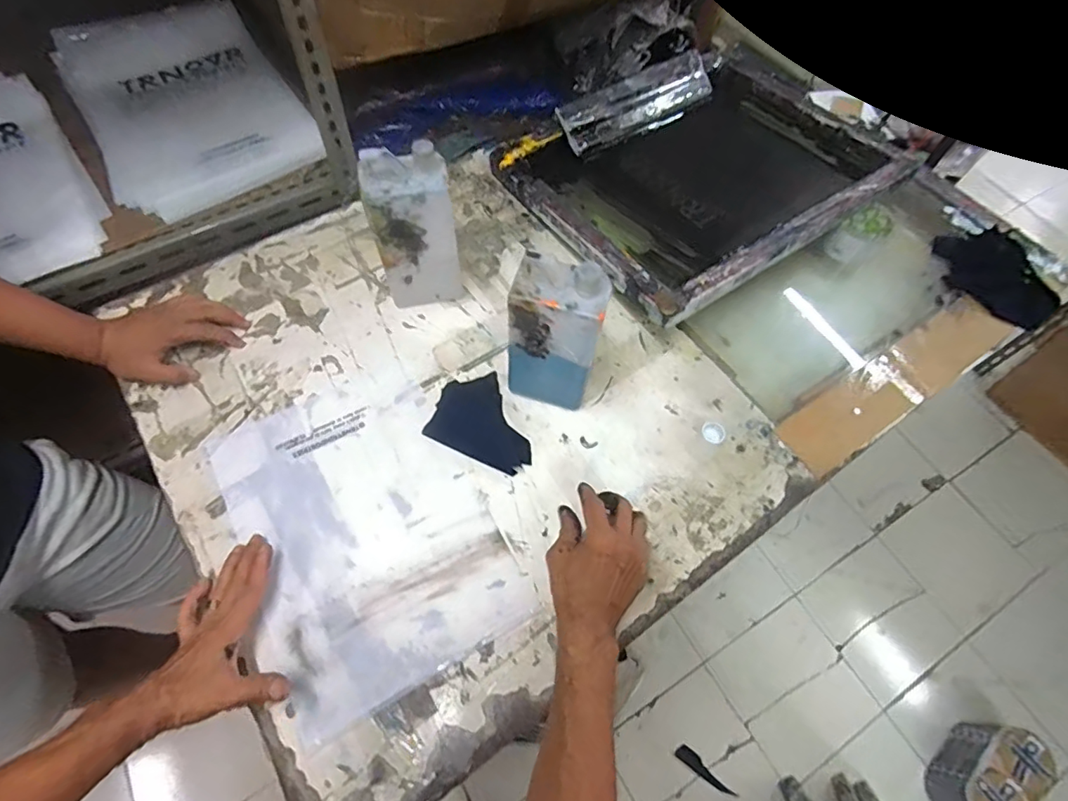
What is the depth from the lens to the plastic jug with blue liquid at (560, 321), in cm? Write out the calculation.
Edge pixels: (587, 261), (549, 404)
True size across the view ≈ 16.2 cm
Size in pixels = √((587 − 549)² + (404 − 261)²) = 148 px
Focal length ≈ 520 px
Distance = focal length × true size ÷ size in pixels = 520 × 16.2 ÷ 148 = 56.9 cm
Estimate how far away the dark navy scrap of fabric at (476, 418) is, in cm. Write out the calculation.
Edge pixels: (435, 405), (531, 451)
True size across the view ≈ 13.1 cm
Size in pixels = √((531 − 435)² + (451 − 405)²) = 106 px
Distance = focal length × true size ÷ size in pixels = 520 × 13.1 ÷ 106 = 64.3 cm
